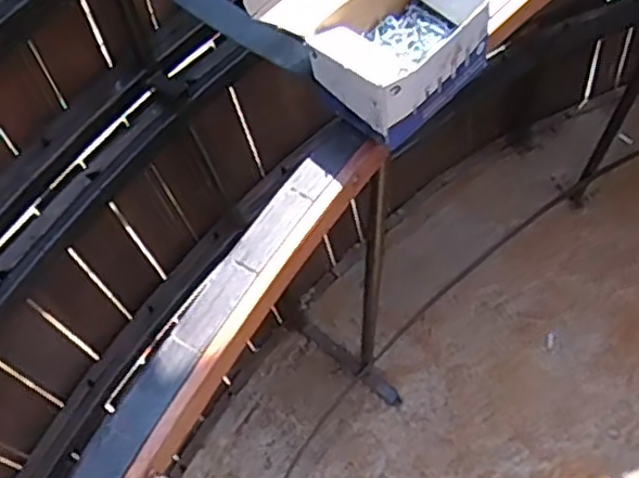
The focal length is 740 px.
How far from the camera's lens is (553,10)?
1.344m

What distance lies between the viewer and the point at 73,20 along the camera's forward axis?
0.820m

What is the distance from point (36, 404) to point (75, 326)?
0.382 feet

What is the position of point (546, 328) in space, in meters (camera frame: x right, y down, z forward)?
(0.435, 0.172, 1.440)

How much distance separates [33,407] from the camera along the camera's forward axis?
3.314 feet

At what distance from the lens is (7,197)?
2.807 feet

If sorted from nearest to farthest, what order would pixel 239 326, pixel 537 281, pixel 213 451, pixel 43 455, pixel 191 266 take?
pixel 239 326
pixel 43 455
pixel 191 266
pixel 213 451
pixel 537 281

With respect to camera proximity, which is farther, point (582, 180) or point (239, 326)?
point (582, 180)

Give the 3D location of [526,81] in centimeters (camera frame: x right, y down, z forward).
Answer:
(42.0, -32.0, 149.0)

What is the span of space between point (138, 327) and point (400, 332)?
0.505m

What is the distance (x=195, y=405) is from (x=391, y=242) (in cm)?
96.3

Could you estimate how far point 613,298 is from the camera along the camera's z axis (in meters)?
1.441

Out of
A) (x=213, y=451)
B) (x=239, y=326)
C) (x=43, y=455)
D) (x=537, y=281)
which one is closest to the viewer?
(x=239, y=326)

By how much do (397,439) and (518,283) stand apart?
392 millimetres

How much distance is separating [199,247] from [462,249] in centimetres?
57.5

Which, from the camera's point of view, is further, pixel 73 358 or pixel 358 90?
pixel 73 358

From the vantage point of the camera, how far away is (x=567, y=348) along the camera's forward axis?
135.9 cm

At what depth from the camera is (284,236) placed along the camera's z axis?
56.2 cm

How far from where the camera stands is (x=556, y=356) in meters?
1.356

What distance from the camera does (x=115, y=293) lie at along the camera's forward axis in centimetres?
107.4

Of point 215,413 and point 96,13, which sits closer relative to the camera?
point 96,13

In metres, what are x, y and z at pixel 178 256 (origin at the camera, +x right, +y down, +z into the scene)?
(-0.223, 0.027, 1.166)

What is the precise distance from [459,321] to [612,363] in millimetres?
277
